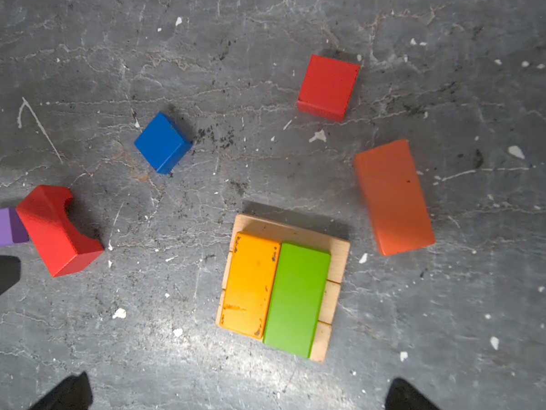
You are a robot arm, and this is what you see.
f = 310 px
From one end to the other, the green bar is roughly 6.0 cm.
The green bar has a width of 2.9 cm.
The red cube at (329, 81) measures 3.0 cm across.
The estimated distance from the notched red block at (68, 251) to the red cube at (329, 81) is 20.9 cm.
